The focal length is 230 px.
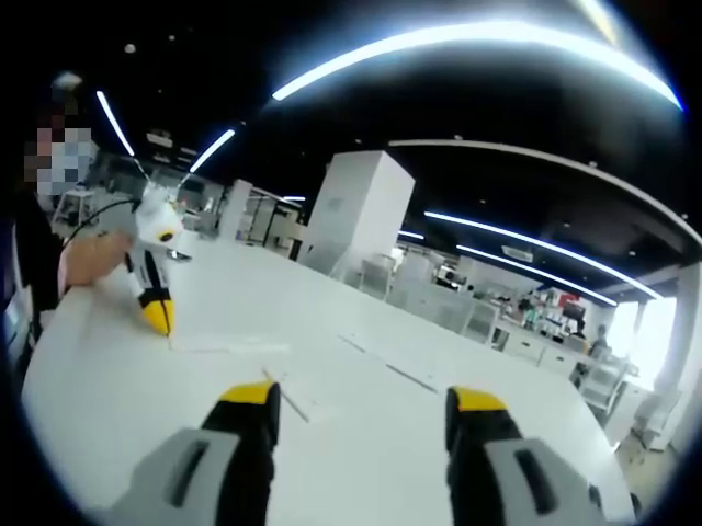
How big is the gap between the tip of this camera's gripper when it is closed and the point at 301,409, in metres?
0.147

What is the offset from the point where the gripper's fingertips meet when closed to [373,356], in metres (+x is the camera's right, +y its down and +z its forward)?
(0.016, 0.100, 0.314)

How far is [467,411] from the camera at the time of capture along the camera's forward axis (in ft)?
0.248

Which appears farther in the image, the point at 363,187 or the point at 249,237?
the point at 249,237

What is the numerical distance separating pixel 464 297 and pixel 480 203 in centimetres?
346.4

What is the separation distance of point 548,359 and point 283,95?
3876 mm

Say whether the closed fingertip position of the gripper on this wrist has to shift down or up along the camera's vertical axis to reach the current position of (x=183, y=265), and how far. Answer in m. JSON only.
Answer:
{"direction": "up", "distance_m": 0.098}

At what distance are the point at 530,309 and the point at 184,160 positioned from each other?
374.26 inches

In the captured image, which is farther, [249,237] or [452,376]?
[249,237]

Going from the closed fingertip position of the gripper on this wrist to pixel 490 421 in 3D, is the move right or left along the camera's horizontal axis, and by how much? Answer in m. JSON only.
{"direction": "right", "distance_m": 0.039}

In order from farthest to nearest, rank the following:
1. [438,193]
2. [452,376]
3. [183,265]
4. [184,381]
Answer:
[438,193]
[183,265]
[452,376]
[184,381]

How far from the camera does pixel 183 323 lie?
0.923 feet

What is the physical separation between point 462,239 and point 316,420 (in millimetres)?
5471

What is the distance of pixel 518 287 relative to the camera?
4.849m

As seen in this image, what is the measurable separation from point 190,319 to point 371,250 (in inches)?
126.03

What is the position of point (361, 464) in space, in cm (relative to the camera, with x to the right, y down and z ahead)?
(0.1, 17.1, 16.2)

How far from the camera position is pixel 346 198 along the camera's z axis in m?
3.266

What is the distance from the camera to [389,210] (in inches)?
139.44

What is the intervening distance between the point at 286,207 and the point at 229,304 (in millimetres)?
5304

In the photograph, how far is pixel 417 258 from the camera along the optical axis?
2.539 m

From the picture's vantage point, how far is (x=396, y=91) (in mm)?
1857

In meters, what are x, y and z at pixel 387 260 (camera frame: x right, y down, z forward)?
(0.343, -0.235, 2.822)

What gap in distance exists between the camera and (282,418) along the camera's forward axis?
0.638ft

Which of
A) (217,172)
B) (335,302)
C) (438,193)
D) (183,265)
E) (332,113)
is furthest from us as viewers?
(217,172)

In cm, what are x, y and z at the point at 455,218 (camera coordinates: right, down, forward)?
(202.7, -128.7, 445.9)

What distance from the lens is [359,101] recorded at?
2170 mm

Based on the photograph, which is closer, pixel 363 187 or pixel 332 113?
pixel 332 113
